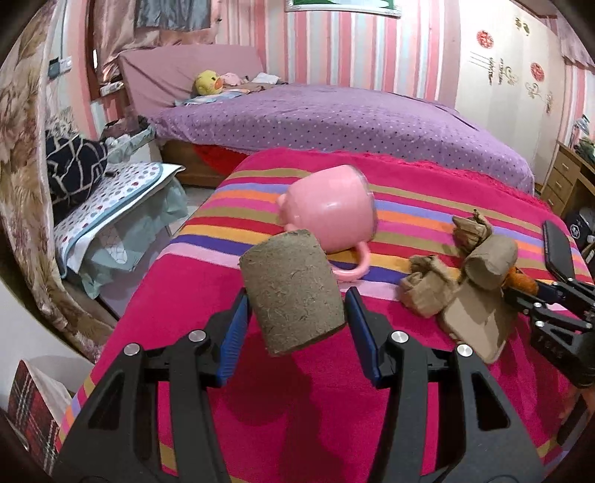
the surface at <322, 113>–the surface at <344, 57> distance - 2002 mm.
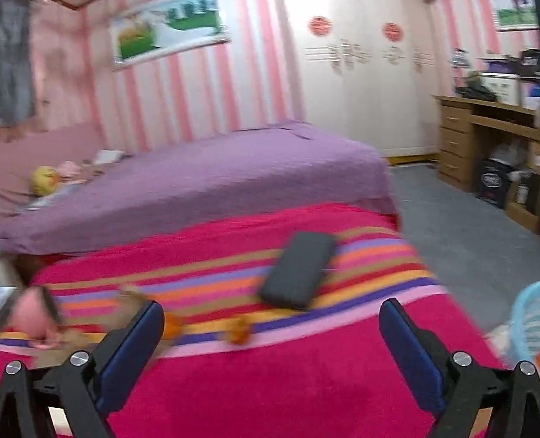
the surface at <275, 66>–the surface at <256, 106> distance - 506 mm.
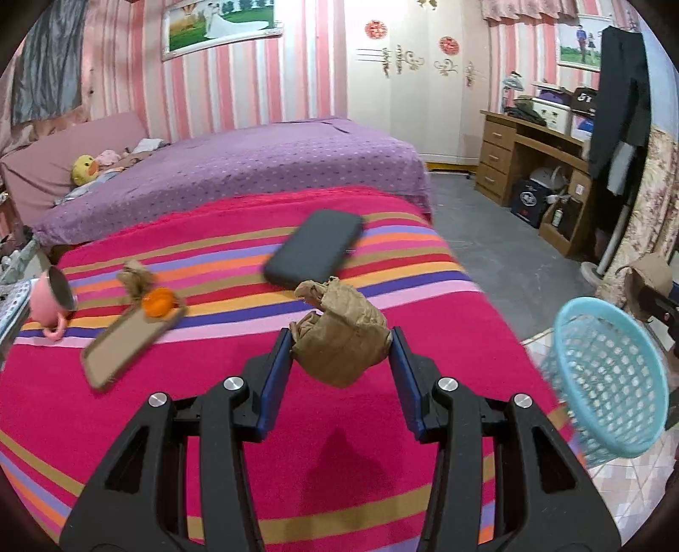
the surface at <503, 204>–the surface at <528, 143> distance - 576 mm.
